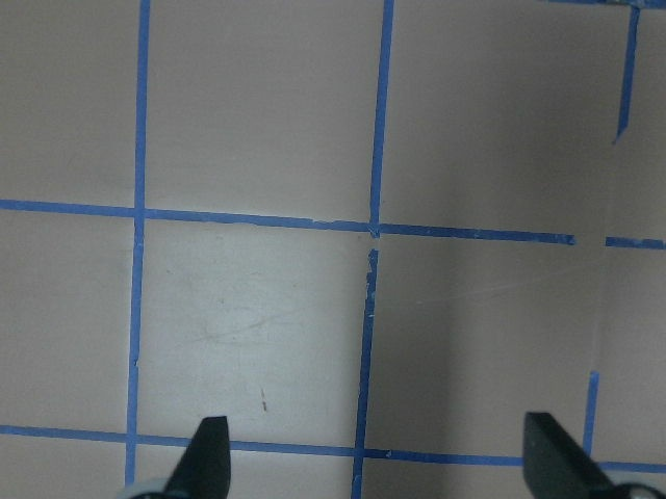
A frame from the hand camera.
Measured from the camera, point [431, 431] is 51.5 centimeters away.
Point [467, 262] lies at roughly 49.2 centimeters from the camera.
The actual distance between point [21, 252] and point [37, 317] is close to 6.8 centimeters.
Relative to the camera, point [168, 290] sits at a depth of 49.0 centimeters.
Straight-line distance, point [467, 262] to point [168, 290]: 30.4 centimeters.
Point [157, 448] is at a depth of 51.0 centimeters.
